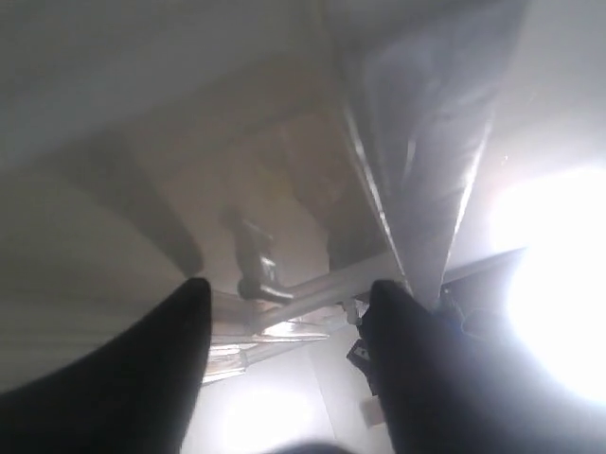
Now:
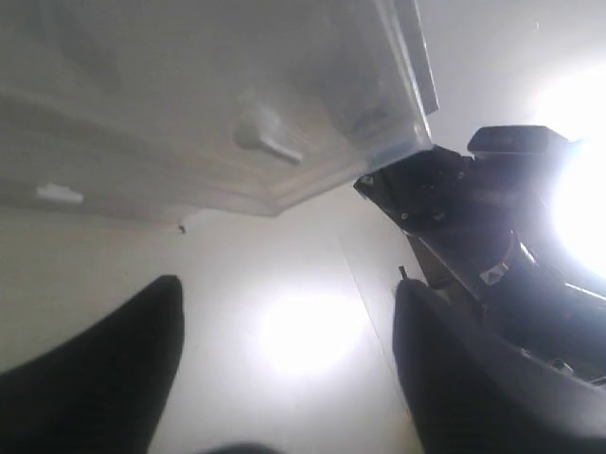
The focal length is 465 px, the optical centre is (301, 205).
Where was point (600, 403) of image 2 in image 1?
on the gripper
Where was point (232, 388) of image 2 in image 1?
out of view
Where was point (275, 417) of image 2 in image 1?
out of view
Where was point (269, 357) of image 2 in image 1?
out of view
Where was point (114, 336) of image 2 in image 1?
on the gripper
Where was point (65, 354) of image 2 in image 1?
on the gripper
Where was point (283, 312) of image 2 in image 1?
out of view
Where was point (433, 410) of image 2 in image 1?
on the gripper
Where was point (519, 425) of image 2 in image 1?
on the gripper
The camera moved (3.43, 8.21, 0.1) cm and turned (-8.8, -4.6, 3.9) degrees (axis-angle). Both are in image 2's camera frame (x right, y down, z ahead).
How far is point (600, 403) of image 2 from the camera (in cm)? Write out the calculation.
Same point in image 1: it moves with the camera, so can't triangulate
Depth ≈ 6.7 cm
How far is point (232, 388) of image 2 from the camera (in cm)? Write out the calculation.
Same point in image 1: out of view, so can't triangulate
Depth ≈ 38.0 cm
